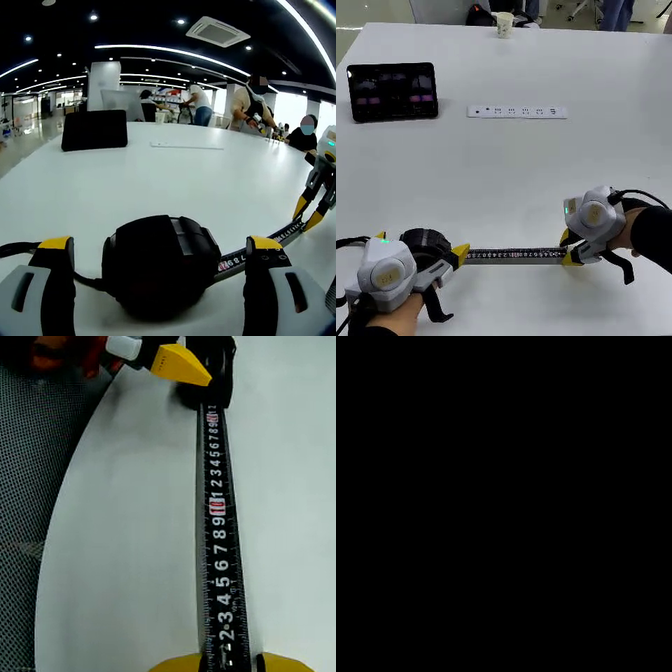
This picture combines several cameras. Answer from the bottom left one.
(1) How far is the spot at pixel (335, 591) located from the blade @ (218, 500)? No need to be exact.
Solution: Somewhere around 0.10 metres.
(2) If I'm looking through this camera, how far away is the spot at pixel (156, 454)? No need to be exact.
Solution: Close to 0.21 metres.
(3) Distance to the spot at pixel (200, 404) exceeds distance to the spot at pixel (273, 639) by how much? No need to be exact.
Solution: Roughly 0.11 metres.
(4) How far away from the viewer does the spot at pixel (95, 641) sit? No need to be exact.
Solution: Maybe 0.13 metres.
(5) Estimate, in the real 3D scene, the distance from the spot at pixel (122, 348) to the spot at pixel (156, 454). No need to be exact.
Solution: 0.10 metres
